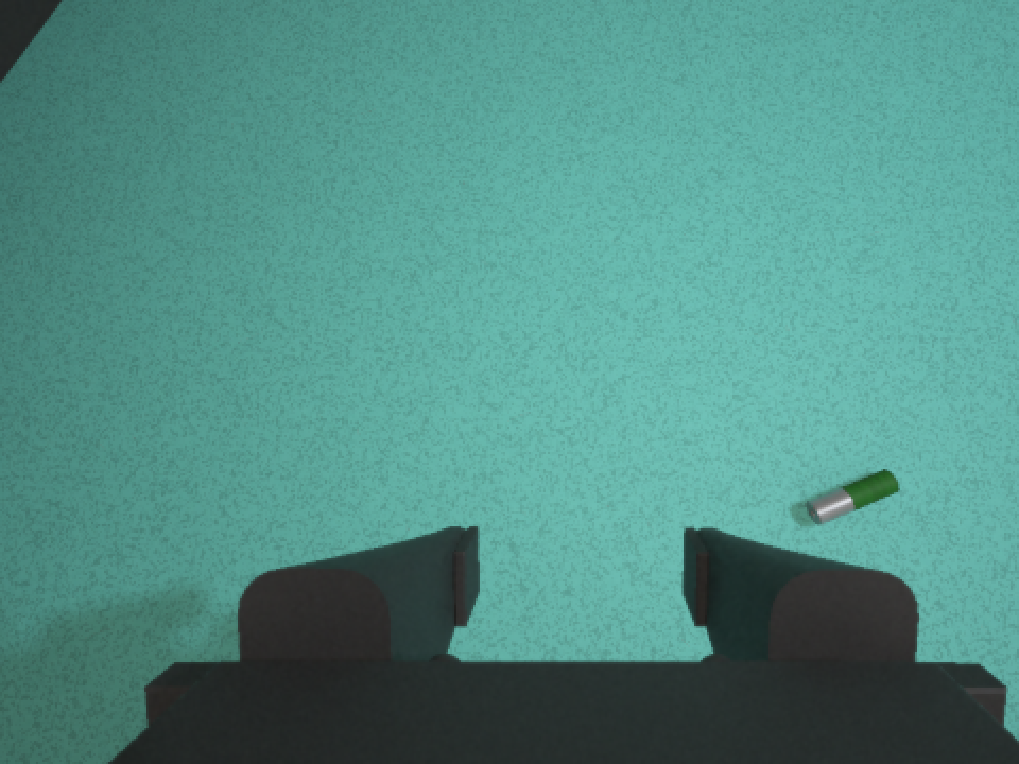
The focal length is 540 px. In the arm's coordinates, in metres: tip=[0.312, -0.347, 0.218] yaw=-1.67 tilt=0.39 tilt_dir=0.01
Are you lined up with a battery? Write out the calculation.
Battery: at (852, 497)
Going straight down, the gripper lands at: (597, 548)
Error right in the picture: about 0.142 m
Error up in the picture: about 0.027 m
Picture right, in the arm's axes = (cos(yaw), sin(yaw)) = (cos(-1.67), sin(-1.67)) = (-0.099, -0.995)
Picture up, in the arm's axes = (-sin(yaw), cos(yaw)) = (0.995, -0.099)
Move = error right * picture right + error up * picture up = 0.142 * (-0.099, -0.995) + 0.027 * (0.995, -0.099) = (0.013, -0.144) m
Goal = tip + move = (0.312, -0.347) + (0.013, -0.144) = (0.325, -0.491) m
Length of the move = sqrt(0.013^2 + (-0.144)^2) = 0.145 m
Lined up (within 0.02 m)? 0.145 >= 0.02, so no
